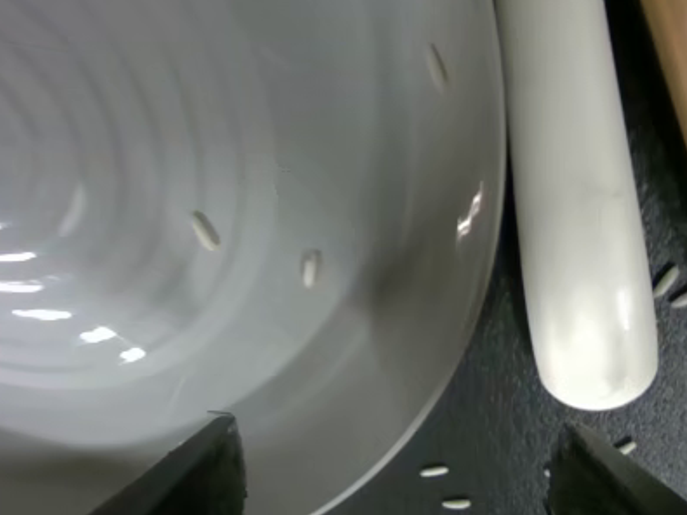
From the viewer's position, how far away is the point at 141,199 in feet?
0.347

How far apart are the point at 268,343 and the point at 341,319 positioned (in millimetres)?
17

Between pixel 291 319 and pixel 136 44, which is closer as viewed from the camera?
pixel 136 44

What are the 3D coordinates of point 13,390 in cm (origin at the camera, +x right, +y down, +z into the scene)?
(-7.5, 3.0, 13.7)

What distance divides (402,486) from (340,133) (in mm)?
86

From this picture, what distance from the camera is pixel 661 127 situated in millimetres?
83

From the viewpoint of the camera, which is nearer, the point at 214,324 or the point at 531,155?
the point at 531,155

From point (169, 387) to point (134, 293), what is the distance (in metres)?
0.024

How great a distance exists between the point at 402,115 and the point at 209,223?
41 mm

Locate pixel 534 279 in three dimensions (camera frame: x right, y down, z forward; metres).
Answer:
(0.033, 0.004, 0.094)

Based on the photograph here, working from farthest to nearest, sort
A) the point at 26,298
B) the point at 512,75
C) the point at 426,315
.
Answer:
the point at 26,298 > the point at 426,315 > the point at 512,75

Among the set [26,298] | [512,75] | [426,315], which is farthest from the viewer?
[26,298]

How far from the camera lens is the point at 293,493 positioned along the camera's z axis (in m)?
0.112

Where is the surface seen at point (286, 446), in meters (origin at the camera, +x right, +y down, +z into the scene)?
(-0.011, 0.037, 0.114)

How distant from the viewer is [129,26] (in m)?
0.091

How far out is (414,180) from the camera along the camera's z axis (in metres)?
0.093

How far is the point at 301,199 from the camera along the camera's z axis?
100 millimetres

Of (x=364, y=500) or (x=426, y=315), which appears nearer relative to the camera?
(x=426, y=315)

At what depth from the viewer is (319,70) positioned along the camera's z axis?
89 mm

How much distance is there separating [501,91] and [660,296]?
50 millimetres

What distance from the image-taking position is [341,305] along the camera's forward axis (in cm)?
10.8

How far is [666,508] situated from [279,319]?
2.90 inches

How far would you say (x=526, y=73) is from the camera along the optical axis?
78 mm
